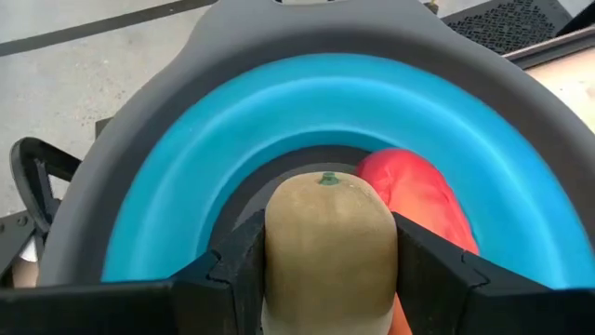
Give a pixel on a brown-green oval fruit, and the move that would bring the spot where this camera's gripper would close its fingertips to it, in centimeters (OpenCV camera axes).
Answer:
[331, 232], offset (-0.2, -0.2, -2.8)

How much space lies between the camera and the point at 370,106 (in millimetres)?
147

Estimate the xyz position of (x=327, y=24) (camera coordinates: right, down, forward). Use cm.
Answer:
(1.1, -5.7, 11.8)

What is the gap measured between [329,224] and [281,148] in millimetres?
84

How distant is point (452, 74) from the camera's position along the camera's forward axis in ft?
0.41

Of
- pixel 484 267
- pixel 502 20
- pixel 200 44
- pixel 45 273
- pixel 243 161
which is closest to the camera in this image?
pixel 484 267

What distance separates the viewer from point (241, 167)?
0.15 m

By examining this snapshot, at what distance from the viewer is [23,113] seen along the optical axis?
4.049ft

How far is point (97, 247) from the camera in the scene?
0.10 meters

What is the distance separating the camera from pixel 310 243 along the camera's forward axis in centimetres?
8.1

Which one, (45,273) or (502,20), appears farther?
(502,20)

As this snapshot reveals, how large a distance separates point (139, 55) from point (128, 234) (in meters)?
1.51

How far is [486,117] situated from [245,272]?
121 millimetres

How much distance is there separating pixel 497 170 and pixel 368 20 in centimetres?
8.7

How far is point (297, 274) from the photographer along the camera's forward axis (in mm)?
82

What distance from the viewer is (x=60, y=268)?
0.09 meters

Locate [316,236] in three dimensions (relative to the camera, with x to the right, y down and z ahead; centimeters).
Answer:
(0.4, 1.8, 8.1)

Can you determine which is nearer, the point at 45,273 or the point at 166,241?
the point at 45,273
